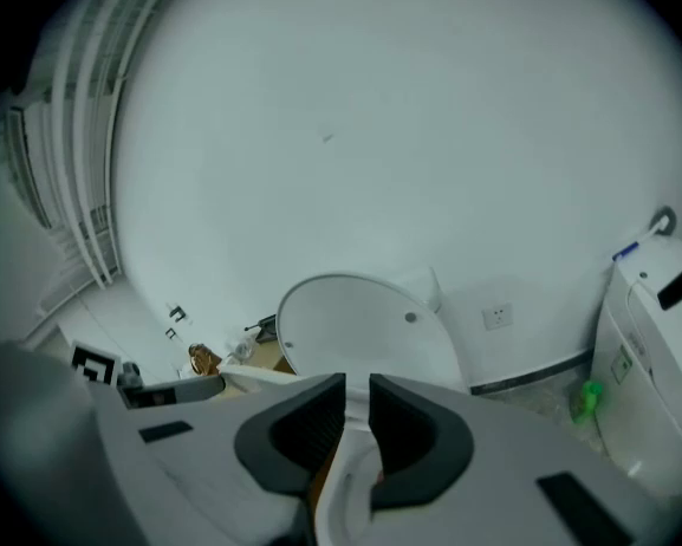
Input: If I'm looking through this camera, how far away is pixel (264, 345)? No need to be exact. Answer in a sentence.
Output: The z-distance from the camera to pixel (264, 345) is 690 millimeters.
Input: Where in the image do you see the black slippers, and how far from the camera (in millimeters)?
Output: No black slippers in view, so I can't say.
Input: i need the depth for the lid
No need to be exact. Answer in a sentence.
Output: The distance between the lens and the lid is 272 millimeters.
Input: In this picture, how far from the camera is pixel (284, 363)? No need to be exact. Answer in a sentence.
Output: In this image, the depth of pixel (284, 363) is roughly 490 millimeters.
